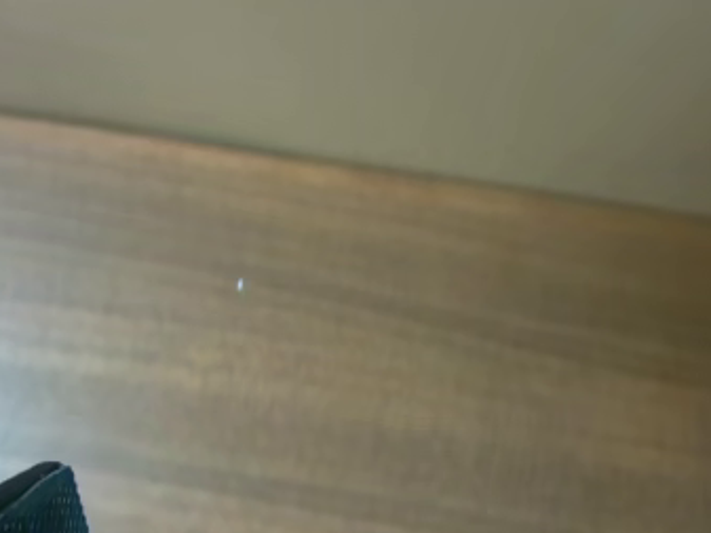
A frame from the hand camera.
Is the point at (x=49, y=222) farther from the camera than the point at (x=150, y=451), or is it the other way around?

the point at (x=49, y=222)

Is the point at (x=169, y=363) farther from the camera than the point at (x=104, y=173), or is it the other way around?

the point at (x=104, y=173)

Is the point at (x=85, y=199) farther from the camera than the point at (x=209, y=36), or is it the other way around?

the point at (x=85, y=199)

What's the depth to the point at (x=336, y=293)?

45 cm

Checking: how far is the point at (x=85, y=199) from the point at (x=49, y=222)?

3 cm

